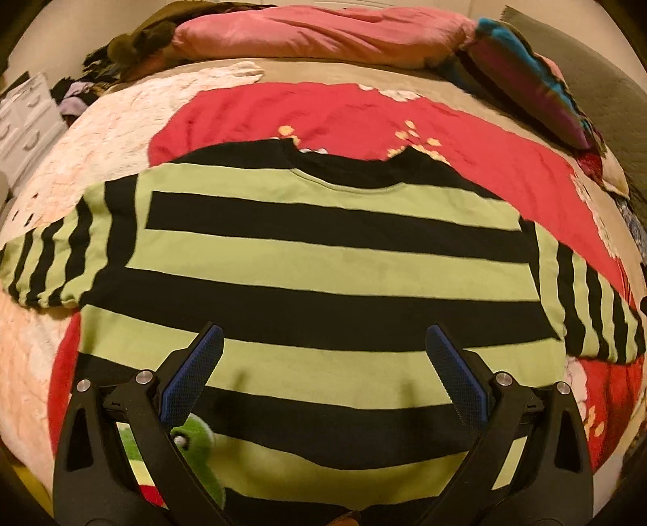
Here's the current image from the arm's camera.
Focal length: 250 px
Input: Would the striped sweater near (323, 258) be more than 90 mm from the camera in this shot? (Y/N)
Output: Y.
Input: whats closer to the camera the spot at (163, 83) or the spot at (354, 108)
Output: The spot at (354, 108).
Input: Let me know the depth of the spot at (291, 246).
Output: Approx. 195 mm.
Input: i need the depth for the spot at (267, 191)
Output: Approx. 221 mm.
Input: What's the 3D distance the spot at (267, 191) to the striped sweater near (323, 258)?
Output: Approx. 85 mm.
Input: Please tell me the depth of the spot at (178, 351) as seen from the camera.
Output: Approx. 83 mm.
